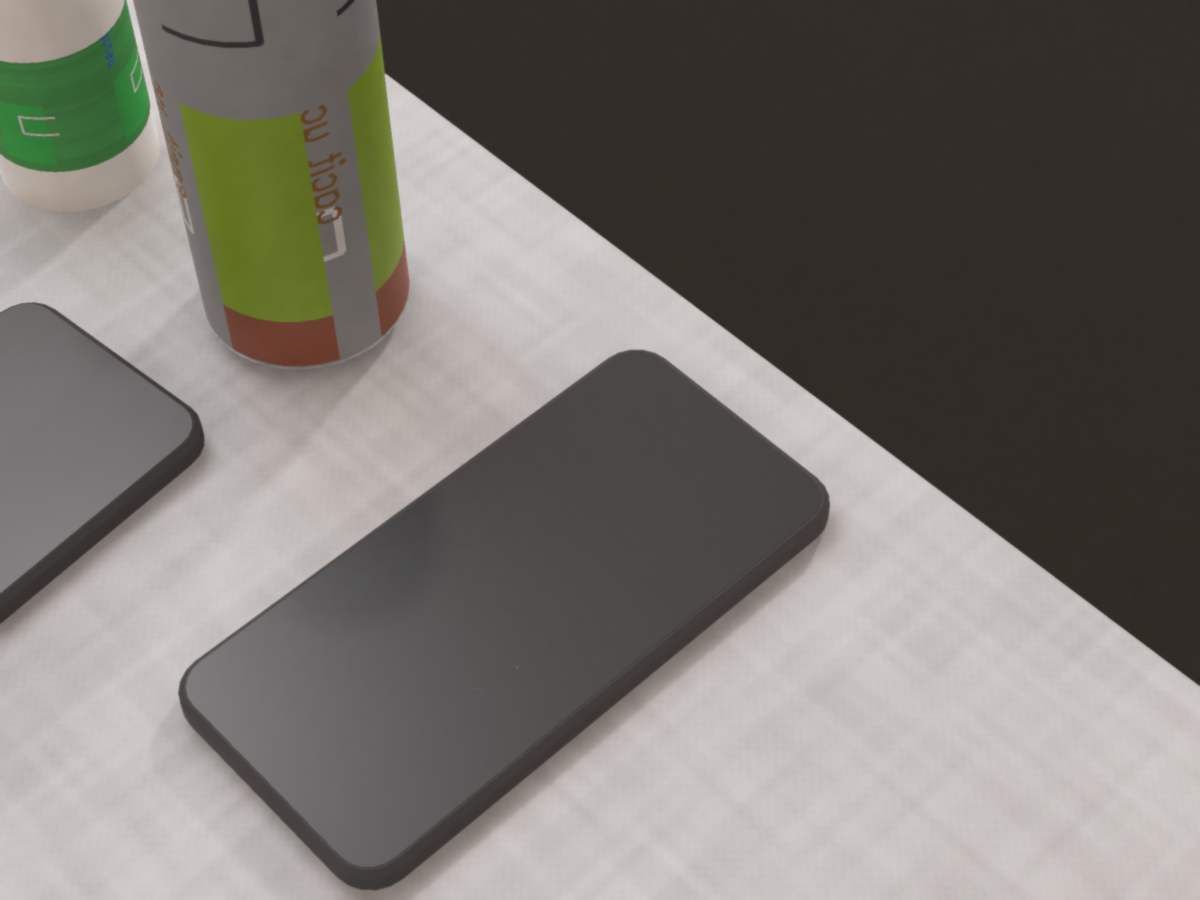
Tell me the distance between the camera and the phone @ x=500, y=615. No need to be exact. Tell me briefly. The depth is 505 millimeters.
Which is at a greater distance from the camera, the surface at x=135, y=77 or the surface at x=696, y=618? Tell me briefly. The surface at x=135, y=77, by depth.
What is the depth value of the surface at x=397, y=73? No need to be exact. Tell me briefly. The surface at x=397, y=73 sits about 1059 millimeters away.
distance from the surface at x=397, y=73 to the phone @ x=500, y=615? No need to be exact. Tell me briefly. My estimate is 600 millimeters.
I'm checking: the surface at x=791, y=471 further than 200 millimeters from the camera? Yes or no? Yes
Work out how far the surface at x=549, y=671 is from the camera's viewpoint. No need to be exact. Tell me briefly. Around 496 millimeters.
